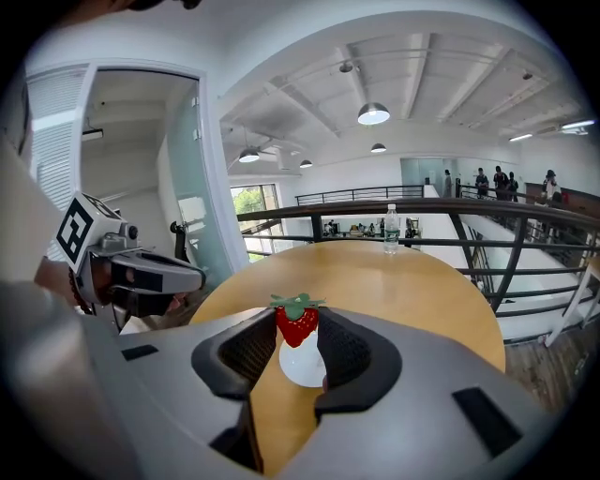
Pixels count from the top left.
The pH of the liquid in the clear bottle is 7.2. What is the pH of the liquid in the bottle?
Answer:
The liquid in the bottle has a pH of 7.2.
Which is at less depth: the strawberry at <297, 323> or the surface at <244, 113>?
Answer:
The strawberry at <297, 323>
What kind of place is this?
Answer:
It is an indoor upper level with white walls and a railing overlooking an open space.
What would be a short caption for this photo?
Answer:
Gripper reaching over a round table
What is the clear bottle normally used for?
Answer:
It is normally used for holding water or another drink.
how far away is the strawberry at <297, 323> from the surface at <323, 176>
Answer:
690cm
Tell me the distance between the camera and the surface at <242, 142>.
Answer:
406cm
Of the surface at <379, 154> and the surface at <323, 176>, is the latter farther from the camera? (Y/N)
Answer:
Y
